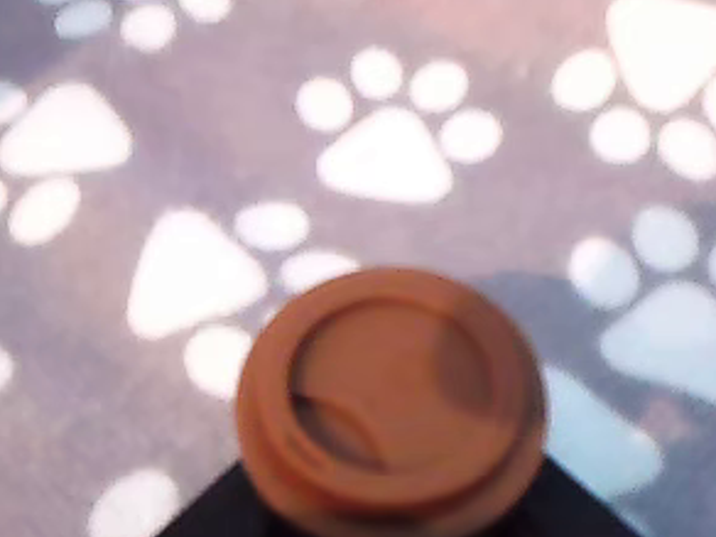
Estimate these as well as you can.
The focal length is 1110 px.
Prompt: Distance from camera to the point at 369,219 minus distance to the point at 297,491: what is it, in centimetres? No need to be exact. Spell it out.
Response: Six centimetres.

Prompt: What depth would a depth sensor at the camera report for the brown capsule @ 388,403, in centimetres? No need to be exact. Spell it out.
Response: Ten centimetres.

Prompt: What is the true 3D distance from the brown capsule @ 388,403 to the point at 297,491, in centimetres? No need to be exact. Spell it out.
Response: One centimetre.

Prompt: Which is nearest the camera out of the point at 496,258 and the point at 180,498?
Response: The point at 180,498.

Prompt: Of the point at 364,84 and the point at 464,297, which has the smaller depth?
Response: The point at 464,297.

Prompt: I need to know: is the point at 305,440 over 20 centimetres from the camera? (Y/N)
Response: N.

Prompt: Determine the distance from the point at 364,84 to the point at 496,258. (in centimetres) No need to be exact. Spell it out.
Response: Four centimetres.

